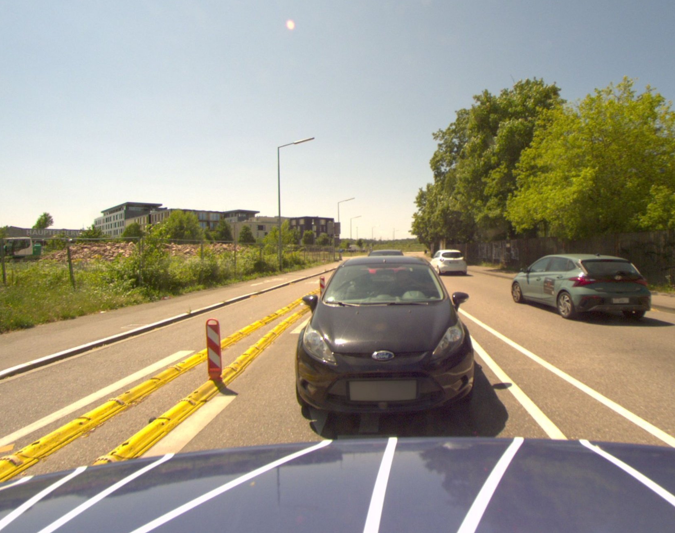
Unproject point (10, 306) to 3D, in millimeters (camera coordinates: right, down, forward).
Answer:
(-7117, 850, 9593)

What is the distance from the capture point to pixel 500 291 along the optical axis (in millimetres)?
13669

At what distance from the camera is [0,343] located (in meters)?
8.01

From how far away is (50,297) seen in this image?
13.0 meters

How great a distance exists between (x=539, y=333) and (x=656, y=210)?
10104 mm

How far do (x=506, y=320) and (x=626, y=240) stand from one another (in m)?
8.83

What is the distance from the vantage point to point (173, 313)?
35.0ft

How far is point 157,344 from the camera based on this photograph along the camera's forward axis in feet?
25.3

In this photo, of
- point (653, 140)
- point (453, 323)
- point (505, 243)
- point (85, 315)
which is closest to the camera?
point (453, 323)

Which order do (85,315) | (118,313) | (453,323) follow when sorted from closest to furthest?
(453,323), (85,315), (118,313)

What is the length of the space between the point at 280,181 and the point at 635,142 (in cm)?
1971

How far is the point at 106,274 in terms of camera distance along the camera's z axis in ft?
49.9

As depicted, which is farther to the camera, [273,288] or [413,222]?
[413,222]

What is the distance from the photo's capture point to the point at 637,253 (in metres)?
12.2

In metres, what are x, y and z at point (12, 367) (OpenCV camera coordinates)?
(-4.67, 1.47, 6.36)

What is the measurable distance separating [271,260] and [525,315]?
64.0ft

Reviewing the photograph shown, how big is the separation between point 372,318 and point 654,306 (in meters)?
5.54

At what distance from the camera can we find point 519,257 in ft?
73.7

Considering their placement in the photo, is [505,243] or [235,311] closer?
[235,311]

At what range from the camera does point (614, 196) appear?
45.0 feet

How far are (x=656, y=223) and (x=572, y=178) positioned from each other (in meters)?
3.68

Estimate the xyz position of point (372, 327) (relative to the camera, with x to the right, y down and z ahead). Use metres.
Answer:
(0.38, 0.59, 3.66)

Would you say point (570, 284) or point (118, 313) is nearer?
point (570, 284)
